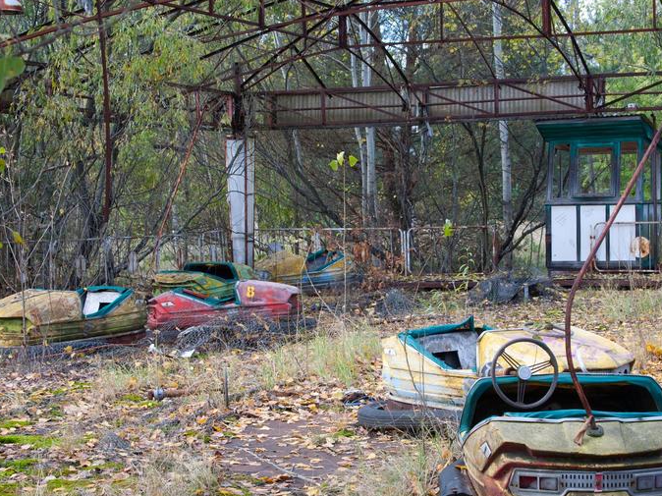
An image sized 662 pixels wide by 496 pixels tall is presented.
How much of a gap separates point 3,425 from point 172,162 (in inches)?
439

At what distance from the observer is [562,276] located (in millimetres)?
16546

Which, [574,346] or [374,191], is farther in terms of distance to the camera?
[374,191]

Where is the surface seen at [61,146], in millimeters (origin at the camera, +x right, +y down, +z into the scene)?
(-3812, -1427, 14595)

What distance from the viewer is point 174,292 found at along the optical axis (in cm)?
1209

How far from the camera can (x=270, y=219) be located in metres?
25.0

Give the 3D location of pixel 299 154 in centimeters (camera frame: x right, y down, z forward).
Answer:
(-70, -204, 2257)

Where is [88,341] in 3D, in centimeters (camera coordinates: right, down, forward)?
(-262, 101, 1107)

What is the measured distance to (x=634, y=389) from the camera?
497cm

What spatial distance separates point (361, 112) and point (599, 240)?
14008mm

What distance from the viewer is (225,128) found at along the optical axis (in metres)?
17.4

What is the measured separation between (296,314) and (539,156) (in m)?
12.4

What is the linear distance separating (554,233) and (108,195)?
9.59 metres

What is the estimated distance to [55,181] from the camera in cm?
1506

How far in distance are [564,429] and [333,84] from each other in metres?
19.6

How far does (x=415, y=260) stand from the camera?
20.0 metres

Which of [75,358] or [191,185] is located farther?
[191,185]

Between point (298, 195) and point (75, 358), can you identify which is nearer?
point (75, 358)

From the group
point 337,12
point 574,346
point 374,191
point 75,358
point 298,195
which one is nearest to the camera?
point 574,346

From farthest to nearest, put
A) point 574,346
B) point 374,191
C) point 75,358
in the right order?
1. point 374,191
2. point 75,358
3. point 574,346

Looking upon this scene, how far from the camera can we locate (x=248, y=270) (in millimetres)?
14225

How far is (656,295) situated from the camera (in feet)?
44.4

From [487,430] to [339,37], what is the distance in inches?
458
